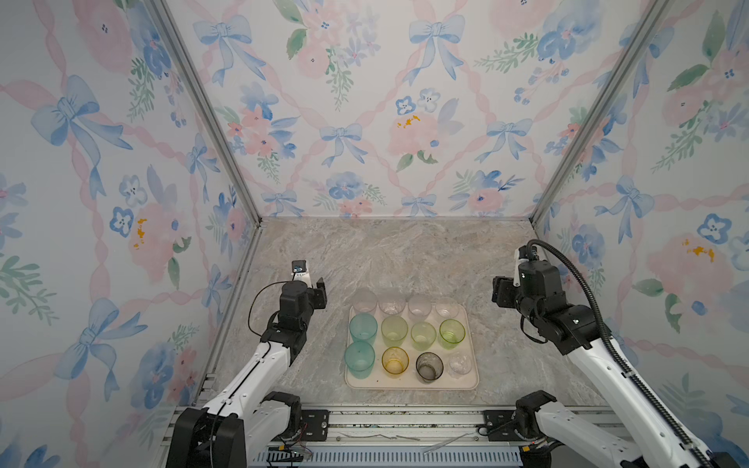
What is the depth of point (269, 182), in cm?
114.6
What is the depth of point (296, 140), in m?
1.011
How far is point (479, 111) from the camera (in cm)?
94.4
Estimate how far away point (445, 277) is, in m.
1.065
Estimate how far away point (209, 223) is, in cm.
95.6
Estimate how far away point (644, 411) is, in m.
0.415
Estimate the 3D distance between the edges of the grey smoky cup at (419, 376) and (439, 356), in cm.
10.1
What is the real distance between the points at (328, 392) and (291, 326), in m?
0.282
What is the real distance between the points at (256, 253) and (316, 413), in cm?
64.3
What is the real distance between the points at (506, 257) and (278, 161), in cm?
93.4
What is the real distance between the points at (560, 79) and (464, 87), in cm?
28.0
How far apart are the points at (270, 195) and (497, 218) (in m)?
0.975
